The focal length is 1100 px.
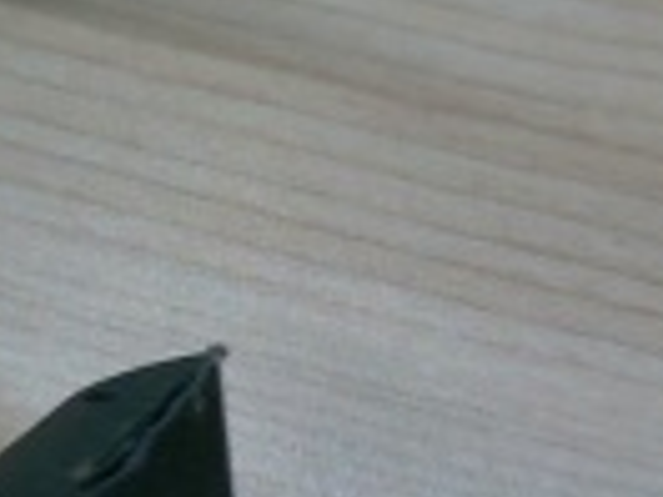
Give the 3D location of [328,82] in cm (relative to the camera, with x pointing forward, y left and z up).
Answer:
(14.4, 0.0, 2.1)

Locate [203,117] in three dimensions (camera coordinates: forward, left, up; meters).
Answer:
(0.145, 0.015, 0.016)

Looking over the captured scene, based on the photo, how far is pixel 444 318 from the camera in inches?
4.85

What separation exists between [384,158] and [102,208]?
0.034 metres

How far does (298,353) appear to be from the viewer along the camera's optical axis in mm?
125

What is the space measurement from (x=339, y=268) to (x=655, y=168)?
0.039 metres

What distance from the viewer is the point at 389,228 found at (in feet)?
0.429

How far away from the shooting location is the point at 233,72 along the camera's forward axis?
14.8cm

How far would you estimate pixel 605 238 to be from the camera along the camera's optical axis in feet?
0.405

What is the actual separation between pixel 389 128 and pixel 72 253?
0.131ft

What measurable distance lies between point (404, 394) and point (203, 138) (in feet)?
0.144

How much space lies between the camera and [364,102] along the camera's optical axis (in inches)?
5.55

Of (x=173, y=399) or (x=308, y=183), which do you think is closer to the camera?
(x=173, y=399)

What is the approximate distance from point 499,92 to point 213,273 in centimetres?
4.1

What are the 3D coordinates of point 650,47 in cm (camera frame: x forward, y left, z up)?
(13.6, -4.0, 2.6)

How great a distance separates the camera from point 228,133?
0.468 ft

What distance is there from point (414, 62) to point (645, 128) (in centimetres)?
3.1

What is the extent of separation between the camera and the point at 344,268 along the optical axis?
5.09 inches

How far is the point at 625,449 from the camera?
0.110m
